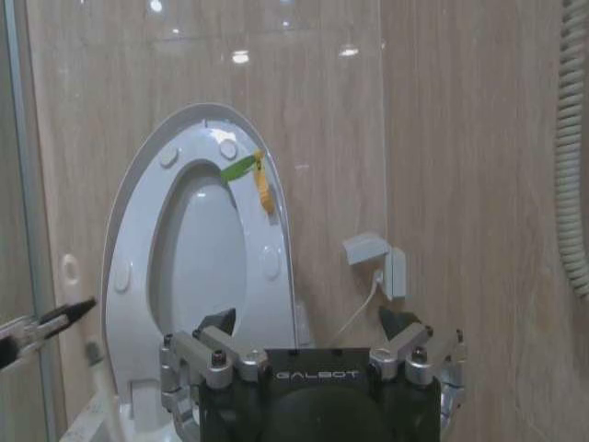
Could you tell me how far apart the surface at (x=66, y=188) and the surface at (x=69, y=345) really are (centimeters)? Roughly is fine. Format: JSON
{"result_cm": 37}
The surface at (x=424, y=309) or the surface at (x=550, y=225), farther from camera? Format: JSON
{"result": "surface at (x=424, y=309)"}
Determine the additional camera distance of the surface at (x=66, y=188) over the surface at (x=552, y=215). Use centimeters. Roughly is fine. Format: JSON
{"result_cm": 59}
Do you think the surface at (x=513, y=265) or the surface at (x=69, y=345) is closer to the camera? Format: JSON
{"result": "surface at (x=513, y=265)"}
